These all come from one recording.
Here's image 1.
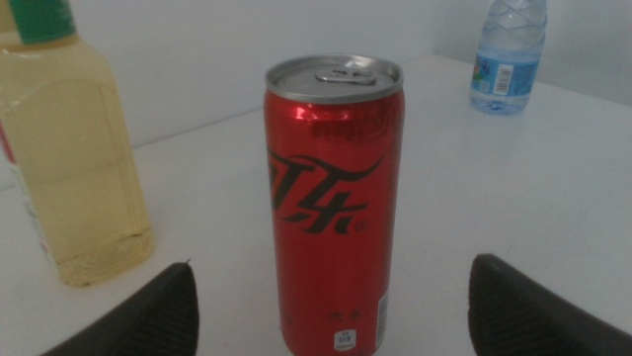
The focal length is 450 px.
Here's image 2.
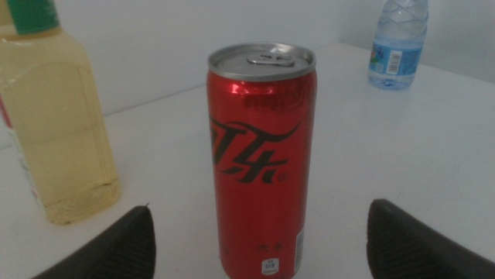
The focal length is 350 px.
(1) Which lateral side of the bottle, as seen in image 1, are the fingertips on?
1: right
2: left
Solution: 2
